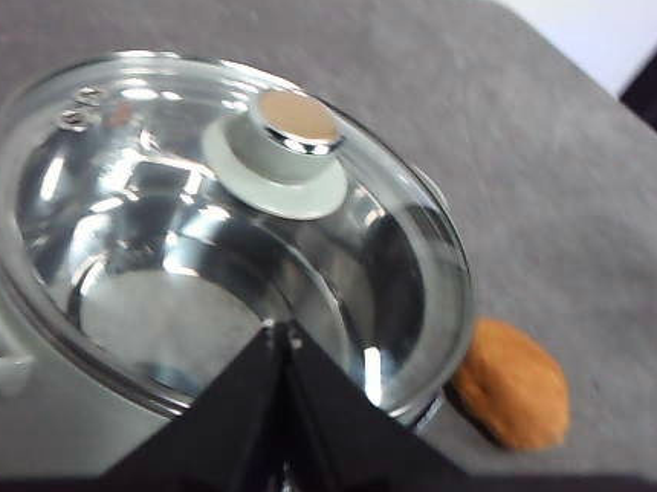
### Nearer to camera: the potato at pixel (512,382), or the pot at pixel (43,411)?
the pot

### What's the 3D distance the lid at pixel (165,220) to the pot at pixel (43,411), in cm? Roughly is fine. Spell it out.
seventeen centimetres

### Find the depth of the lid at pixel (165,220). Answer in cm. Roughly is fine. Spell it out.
forty-one centimetres

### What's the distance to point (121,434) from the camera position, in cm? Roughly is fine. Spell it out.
twenty-five centimetres

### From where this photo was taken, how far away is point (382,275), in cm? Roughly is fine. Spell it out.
forty centimetres

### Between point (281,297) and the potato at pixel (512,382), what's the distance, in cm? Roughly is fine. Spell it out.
fifteen centimetres

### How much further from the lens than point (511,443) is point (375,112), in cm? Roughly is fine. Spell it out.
twenty-five centimetres

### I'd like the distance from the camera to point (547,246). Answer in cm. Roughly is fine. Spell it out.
sixty-eight centimetres

